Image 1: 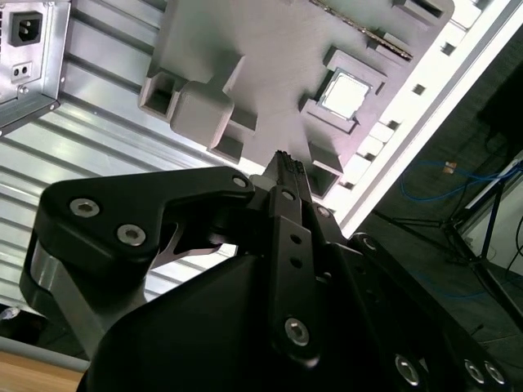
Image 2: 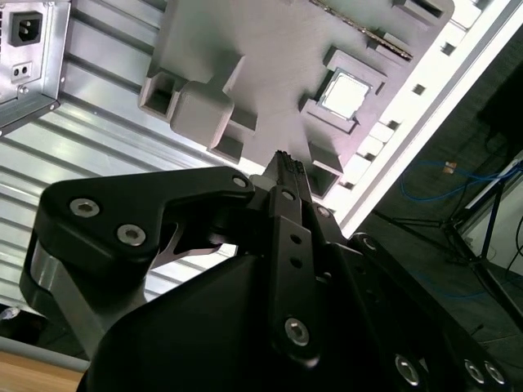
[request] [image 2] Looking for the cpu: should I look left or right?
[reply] right
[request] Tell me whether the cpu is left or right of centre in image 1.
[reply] right
